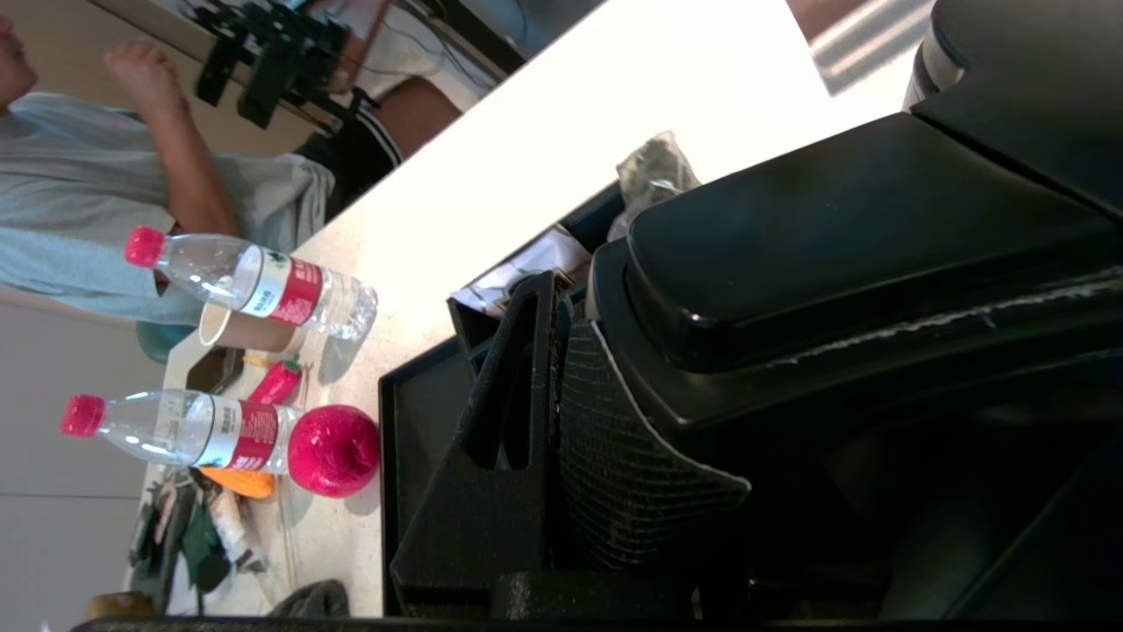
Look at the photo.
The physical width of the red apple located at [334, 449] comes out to 0.074 metres.
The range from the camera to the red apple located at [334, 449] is 0.468 metres.
